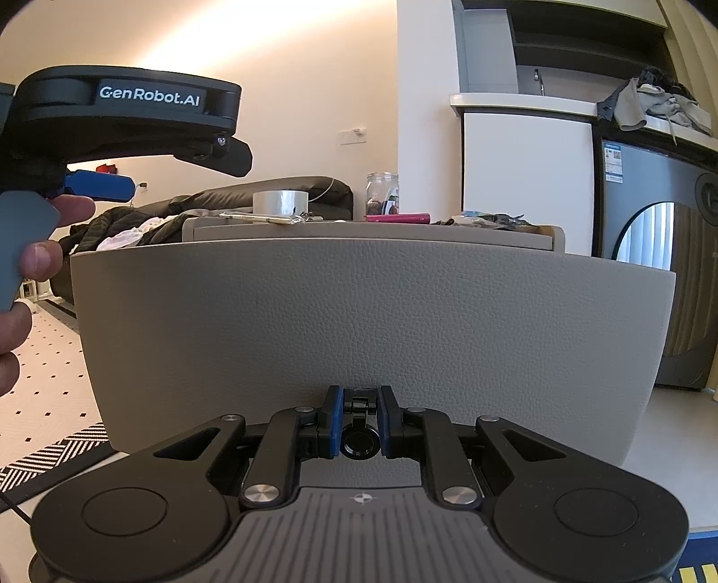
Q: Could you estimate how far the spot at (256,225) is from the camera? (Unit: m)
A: 0.346
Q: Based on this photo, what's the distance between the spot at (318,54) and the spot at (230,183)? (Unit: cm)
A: 114.6
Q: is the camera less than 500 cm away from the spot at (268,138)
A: Yes
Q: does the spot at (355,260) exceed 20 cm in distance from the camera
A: No
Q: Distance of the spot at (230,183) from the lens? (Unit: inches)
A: 87.8
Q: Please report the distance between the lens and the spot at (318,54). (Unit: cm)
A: 169.1
